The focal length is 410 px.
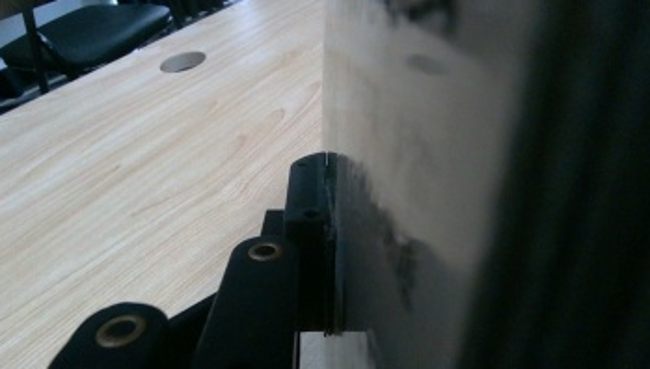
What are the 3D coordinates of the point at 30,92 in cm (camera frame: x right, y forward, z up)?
(-130.8, 174.2, 41.0)

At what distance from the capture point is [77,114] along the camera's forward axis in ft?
1.195

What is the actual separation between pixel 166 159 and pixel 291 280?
248 millimetres

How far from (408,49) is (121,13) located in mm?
1336

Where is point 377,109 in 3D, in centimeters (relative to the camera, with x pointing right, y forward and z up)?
(0.9, 7.2, 1.3)

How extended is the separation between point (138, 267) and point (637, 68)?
234mm

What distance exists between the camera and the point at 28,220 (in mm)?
262

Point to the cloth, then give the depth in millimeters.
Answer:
(414, 138), 56 millimeters

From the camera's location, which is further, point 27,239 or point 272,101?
point 272,101

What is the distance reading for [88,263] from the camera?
0.747 feet

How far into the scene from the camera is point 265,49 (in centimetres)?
42.3

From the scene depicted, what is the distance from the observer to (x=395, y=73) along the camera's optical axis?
62mm

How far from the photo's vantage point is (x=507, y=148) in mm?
40

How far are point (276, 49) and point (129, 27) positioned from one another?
838mm

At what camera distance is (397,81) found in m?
0.062

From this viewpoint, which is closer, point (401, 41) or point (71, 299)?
point (401, 41)

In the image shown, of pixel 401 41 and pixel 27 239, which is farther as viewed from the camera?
pixel 27 239

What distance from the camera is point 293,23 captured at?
468 millimetres
